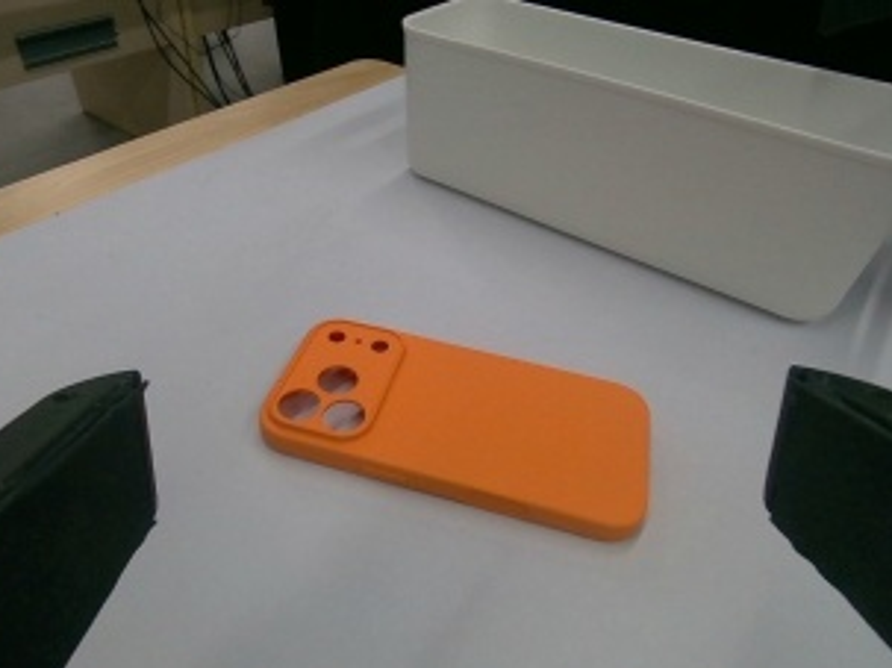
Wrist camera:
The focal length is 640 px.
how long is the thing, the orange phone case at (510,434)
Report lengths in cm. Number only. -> 14.8
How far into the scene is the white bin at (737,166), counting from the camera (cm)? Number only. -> 29.4
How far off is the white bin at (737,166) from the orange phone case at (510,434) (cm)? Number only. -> 16.9
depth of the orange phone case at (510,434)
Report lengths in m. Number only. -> 0.252
